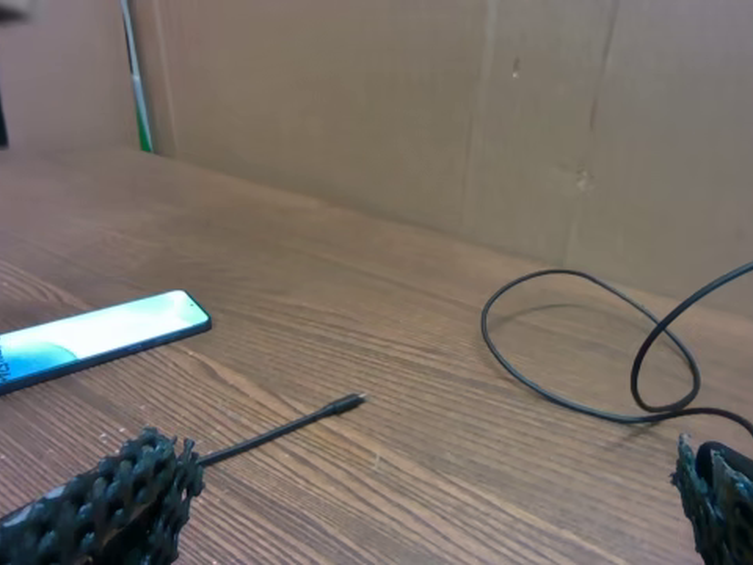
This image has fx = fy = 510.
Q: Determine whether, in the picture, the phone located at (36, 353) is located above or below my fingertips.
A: above
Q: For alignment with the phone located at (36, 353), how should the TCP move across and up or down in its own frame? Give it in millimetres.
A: left 311 mm, down 138 mm
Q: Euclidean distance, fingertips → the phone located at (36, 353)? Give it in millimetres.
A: 422 mm
